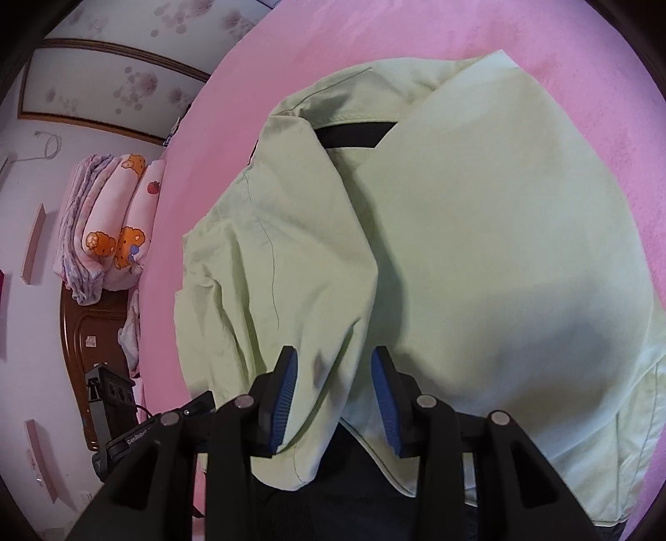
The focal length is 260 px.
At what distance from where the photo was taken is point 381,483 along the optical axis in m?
0.136

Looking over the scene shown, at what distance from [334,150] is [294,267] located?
0.336 feet

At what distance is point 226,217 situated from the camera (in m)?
0.256

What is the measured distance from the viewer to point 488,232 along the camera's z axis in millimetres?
114

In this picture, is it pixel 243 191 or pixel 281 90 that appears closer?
pixel 243 191

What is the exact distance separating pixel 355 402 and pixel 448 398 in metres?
0.064

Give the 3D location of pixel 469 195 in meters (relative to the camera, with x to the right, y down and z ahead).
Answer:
(0.075, -0.050, 0.121)

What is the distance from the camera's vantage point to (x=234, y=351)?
21.5cm

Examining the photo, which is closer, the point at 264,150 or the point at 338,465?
the point at 338,465

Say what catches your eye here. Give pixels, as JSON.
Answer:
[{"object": "wooden headboard", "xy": [78, 333]}]

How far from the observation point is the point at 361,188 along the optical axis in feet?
0.556

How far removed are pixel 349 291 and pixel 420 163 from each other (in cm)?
9.3

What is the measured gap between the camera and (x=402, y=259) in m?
0.148

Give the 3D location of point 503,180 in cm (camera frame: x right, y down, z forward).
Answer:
(9.1, -5.7, 10.6)

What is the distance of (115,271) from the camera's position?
2.923 ft

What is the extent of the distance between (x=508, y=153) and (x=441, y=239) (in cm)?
6.7

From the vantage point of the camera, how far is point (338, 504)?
15.9 cm

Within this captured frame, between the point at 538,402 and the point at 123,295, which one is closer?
the point at 538,402
